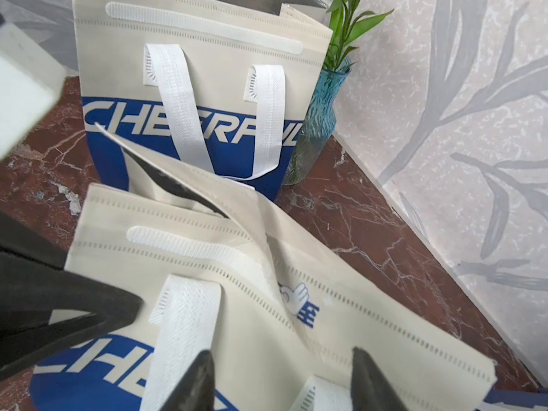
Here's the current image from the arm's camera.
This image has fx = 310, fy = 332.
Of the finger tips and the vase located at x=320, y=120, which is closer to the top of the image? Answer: the vase located at x=320, y=120
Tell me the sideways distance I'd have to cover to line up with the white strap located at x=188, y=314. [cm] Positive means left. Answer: +4.7
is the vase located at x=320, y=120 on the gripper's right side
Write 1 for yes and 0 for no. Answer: 1
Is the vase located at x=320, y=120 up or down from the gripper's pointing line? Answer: down
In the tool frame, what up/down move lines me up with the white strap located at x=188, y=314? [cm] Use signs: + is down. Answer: +3.5
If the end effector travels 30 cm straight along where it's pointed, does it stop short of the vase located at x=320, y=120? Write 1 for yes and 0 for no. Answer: 1
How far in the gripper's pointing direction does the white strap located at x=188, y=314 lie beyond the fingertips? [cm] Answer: 4.8
